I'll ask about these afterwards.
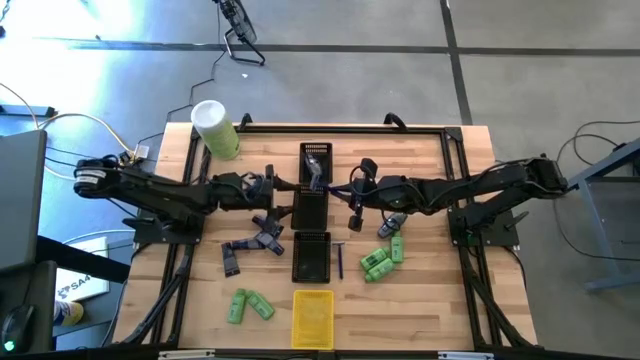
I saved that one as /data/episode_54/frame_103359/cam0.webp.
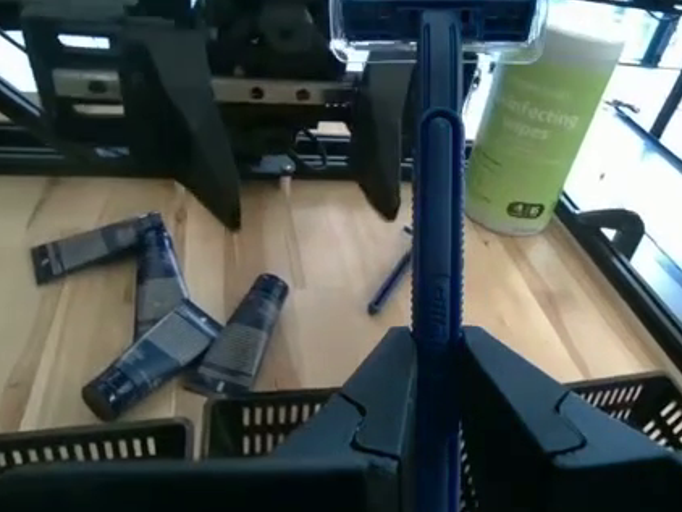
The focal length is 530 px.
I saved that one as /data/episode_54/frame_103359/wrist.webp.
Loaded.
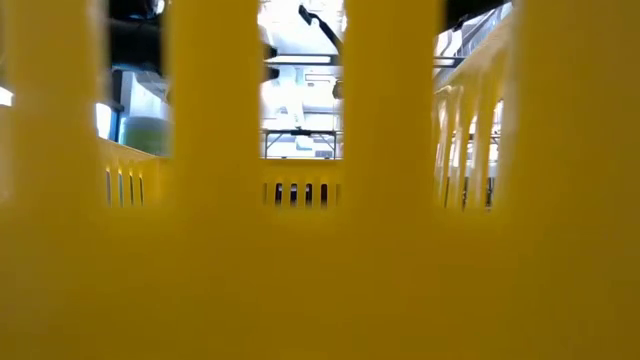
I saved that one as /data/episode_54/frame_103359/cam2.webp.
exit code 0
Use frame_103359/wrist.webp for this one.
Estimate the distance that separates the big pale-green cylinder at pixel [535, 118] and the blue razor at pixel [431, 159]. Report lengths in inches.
16.2 inches

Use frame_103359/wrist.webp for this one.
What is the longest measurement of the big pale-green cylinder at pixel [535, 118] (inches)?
8.2 inches

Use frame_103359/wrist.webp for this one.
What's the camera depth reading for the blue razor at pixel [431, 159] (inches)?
4.0 inches

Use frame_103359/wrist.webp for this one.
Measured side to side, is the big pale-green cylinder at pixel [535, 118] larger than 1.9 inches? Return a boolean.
True

